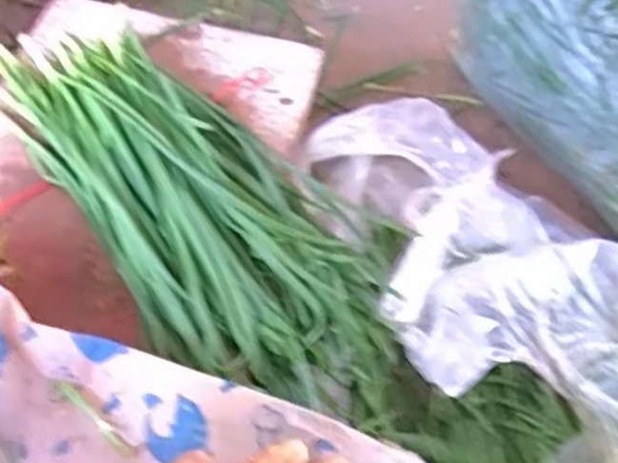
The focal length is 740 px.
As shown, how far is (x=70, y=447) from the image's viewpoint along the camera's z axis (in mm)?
502

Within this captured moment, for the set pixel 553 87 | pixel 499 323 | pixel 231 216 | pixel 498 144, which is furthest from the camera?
pixel 498 144

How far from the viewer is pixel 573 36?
0.812 m

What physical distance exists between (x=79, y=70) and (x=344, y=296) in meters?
0.335

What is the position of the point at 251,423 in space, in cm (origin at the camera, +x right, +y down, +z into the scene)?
(-3.5, 11.7, 45.4)

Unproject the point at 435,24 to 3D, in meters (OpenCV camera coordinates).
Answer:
(0.205, -0.336, 1.204)

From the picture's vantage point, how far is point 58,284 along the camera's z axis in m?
0.648

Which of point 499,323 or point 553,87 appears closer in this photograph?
point 499,323

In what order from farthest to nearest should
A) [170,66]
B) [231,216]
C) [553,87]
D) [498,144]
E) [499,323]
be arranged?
1. [498,144]
2. [553,87]
3. [170,66]
4. [499,323]
5. [231,216]

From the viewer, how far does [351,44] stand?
48.12 inches

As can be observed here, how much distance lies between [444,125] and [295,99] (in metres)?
0.152

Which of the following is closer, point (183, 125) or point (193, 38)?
point (183, 125)

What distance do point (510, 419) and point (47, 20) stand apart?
0.649m

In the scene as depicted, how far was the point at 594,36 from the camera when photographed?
792 millimetres

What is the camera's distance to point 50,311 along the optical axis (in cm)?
64.5

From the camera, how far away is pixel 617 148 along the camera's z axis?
86.1 centimetres

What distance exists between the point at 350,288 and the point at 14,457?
293 mm

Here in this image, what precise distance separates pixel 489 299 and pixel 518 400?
0.569 feet

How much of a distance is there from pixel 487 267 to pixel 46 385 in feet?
1.355

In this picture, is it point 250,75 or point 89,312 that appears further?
point 250,75

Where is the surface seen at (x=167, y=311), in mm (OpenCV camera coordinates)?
(-116, 66, 612)

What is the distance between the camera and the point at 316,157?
753mm

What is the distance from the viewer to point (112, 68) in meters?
0.687
